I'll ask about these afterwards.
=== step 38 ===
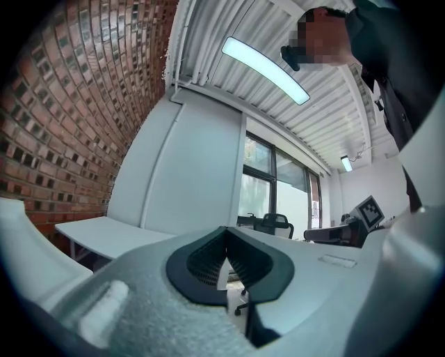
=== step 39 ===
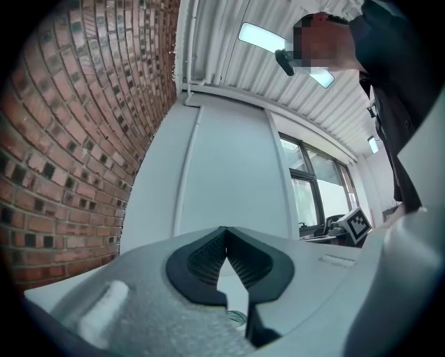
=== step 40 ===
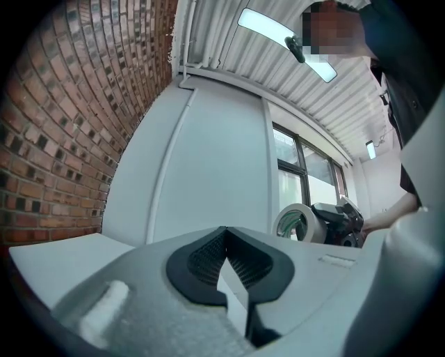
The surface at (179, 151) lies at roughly 0.78 m from the camera.
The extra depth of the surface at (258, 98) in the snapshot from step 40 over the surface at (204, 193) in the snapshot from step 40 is 0.61 m.
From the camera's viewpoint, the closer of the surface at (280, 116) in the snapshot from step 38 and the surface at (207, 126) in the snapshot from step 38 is the surface at (207, 126) in the snapshot from step 38.
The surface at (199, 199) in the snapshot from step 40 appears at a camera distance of 0.72 m.
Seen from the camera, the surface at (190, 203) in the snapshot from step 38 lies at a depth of 1.04 m.
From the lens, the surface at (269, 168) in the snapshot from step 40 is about 0.97 m away.
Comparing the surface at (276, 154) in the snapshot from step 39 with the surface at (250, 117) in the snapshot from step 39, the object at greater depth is the surface at (250, 117) in the snapshot from step 39.
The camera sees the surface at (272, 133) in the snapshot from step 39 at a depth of 1.21 m.
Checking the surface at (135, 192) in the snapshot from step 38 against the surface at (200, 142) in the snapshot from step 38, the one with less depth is the surface at (135, 192) in the snapshot from step 38.
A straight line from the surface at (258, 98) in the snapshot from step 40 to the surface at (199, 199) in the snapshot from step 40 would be 1.65 m long.
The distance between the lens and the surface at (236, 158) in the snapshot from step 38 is 1.41 m.
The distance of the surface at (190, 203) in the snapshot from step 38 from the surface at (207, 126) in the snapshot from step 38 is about 1.02 m.
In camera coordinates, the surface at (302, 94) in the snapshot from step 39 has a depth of 1.24 m.
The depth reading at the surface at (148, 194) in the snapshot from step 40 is 0.63 m.
